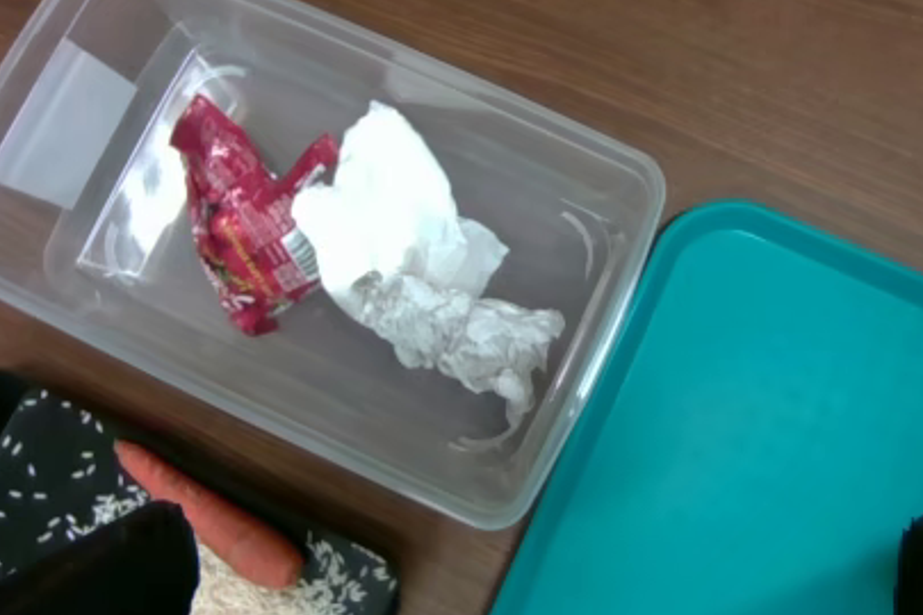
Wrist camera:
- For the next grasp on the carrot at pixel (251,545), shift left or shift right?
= left
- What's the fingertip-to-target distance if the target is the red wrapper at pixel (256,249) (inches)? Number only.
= 14.0
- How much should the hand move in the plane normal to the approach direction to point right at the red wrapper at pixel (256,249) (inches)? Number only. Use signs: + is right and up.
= [-6.4, -3.6]
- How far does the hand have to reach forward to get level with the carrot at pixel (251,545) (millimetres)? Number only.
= 224
